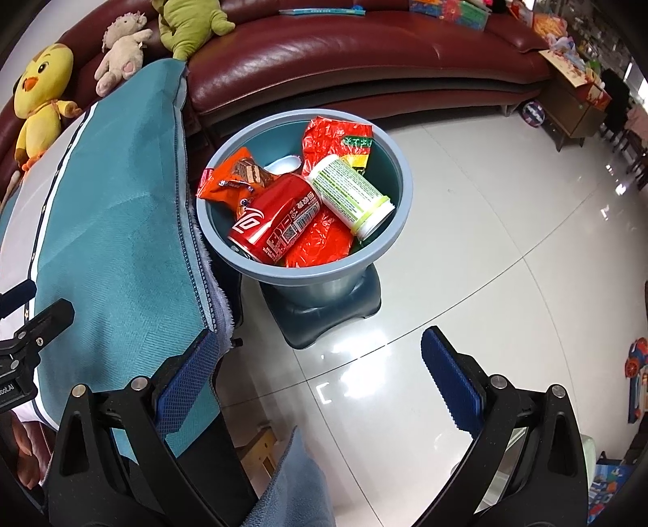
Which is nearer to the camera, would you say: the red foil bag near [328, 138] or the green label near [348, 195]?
the green label
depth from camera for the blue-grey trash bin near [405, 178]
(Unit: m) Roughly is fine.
0.24m
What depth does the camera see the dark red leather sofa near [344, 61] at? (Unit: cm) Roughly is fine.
48cm
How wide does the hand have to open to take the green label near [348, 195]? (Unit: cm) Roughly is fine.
5cm
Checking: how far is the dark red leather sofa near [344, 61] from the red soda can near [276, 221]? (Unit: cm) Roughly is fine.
54cm
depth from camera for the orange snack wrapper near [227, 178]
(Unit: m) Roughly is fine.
0.24m
